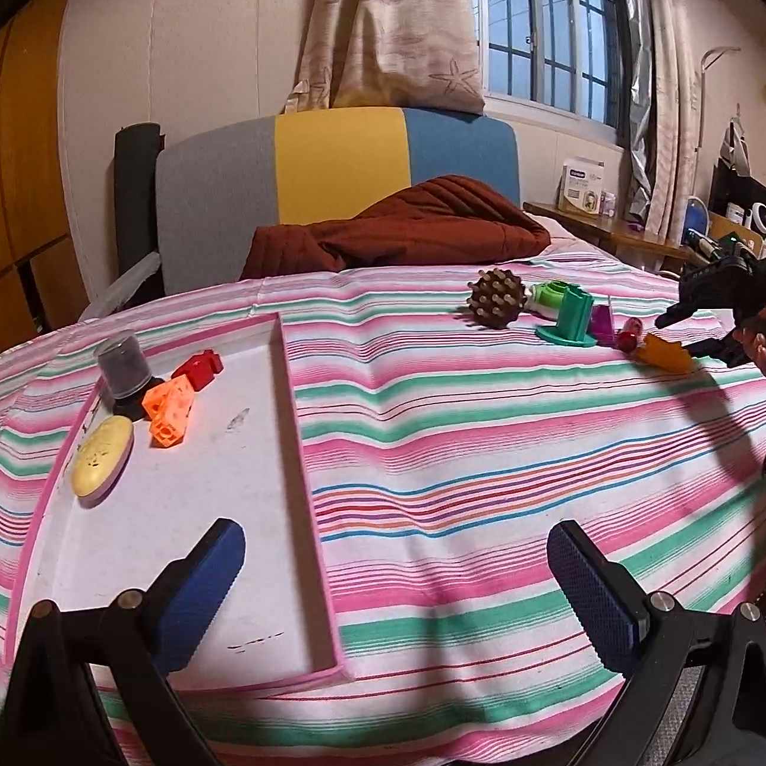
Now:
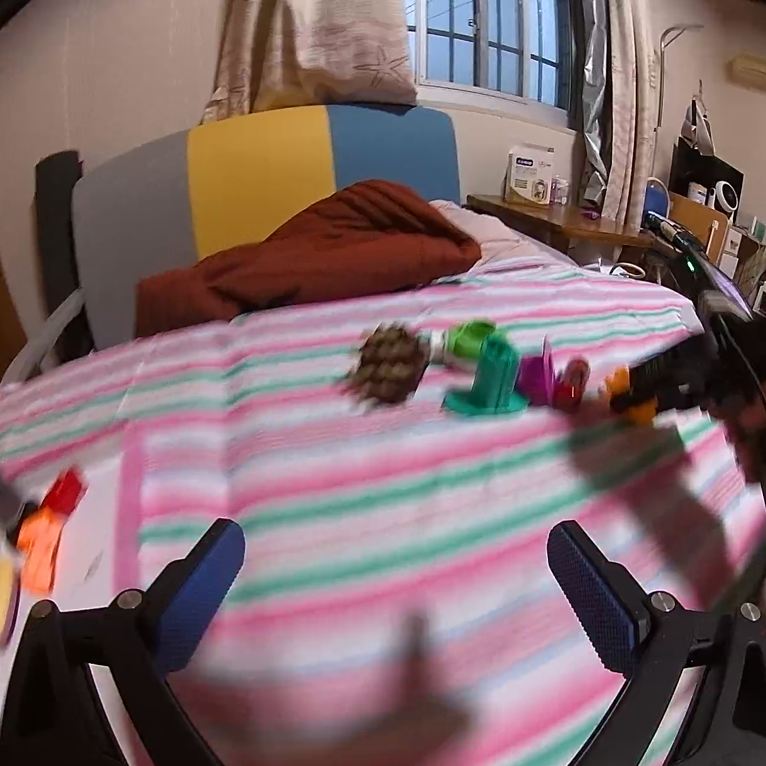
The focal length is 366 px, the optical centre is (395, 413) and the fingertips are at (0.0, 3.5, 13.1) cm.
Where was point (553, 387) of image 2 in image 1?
[616, 335]
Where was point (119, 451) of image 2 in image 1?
[258, 343]
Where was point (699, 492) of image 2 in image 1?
[733, 413]
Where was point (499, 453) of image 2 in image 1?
[581, 366]
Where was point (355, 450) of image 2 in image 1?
[476, 349]
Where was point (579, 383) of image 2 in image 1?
[635, 331]
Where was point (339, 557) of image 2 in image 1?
[479, 407]
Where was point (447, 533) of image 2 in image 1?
[553, 403]
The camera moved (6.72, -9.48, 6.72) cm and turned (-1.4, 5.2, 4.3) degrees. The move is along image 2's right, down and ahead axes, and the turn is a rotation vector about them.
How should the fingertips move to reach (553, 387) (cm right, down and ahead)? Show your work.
Same point in image 1: (616, 335)
Lens distortion: too large to triangulate
Estimated depth: about 30.0 cm
Right of the camera: about 13.9 cm
Down from the camera: about -2.3 cm
From the fingertips = (right, down, depth) - fingertips = (13.9, -2.3, 30.0) - (0.0, 3.5, 13.1) = (13.9, -5.8, 16.9) cm
Would the fingertips close on that exact spot? no
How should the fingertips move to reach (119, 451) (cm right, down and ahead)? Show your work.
Same point in image 1: (258, 343)
Lens distortion: too large to triangulate
Estimated depth: about 23.8 cm
Right of the camera: about -22.8 cm
Down from the camera: about 3.1 cm
From the fingertips = (right, down, depth) - fingertips = (-22.8, 3.1, 23.8) - (0.0, 3.5, 13.1) = (-22.8, -0.4, 10.7) cm
Would the fingertips close on that exact spot? no
